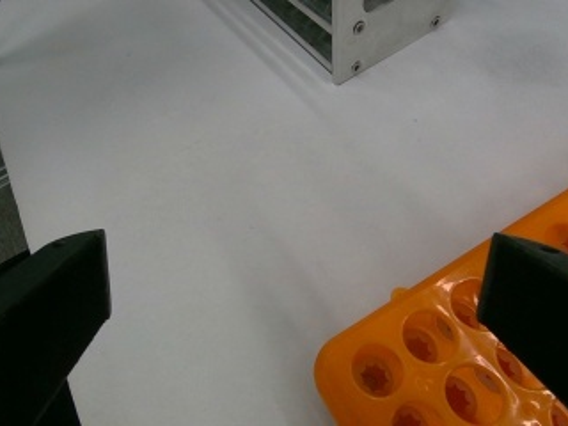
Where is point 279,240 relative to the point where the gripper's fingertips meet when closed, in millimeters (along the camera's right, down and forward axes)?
(-3, 9, 112)

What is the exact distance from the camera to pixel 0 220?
1.09m

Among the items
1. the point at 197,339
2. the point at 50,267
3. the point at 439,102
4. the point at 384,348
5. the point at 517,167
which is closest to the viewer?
the point at 50,267

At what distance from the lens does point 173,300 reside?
0.21m

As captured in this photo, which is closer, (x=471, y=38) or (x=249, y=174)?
(x=249, y=174)

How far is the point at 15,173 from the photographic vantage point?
279 mm

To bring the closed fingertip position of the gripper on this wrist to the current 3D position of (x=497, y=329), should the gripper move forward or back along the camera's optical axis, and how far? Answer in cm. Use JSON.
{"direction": "back", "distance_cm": 2.5}

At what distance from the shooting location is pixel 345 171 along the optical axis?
242 millimetres

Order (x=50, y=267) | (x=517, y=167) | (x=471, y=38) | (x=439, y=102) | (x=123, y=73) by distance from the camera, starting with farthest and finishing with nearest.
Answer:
(x=123, y=73)
(x=471, y=38)
(x=439, y=102)
(x=517, y=167)
(x=50, y=267)

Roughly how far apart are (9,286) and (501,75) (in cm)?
29.4

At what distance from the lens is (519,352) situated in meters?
0.08

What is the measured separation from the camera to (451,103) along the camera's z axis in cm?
25.7

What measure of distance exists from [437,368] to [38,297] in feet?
0.42

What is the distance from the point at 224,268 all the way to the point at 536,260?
0.17 meters

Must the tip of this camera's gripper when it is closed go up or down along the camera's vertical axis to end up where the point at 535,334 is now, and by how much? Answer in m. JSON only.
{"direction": "down", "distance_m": 0.017}

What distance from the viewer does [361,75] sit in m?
0.28

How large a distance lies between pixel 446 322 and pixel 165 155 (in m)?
0.20

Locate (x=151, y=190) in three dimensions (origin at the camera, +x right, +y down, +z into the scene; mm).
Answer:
(-89, -15, 254)

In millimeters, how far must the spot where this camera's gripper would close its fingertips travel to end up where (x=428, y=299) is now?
72

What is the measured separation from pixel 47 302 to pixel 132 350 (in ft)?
0.51

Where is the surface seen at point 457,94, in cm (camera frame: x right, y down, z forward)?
(11.2, -7.7, 25.9)

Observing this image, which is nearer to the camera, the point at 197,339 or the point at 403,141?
the point at 197,339

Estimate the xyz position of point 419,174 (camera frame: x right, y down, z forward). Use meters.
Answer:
(0.079, -0.023, 0.234)

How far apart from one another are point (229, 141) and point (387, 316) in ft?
0.54

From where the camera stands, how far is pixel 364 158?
0.24 metres

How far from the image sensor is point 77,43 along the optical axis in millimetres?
347

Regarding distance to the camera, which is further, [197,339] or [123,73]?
[123,73]
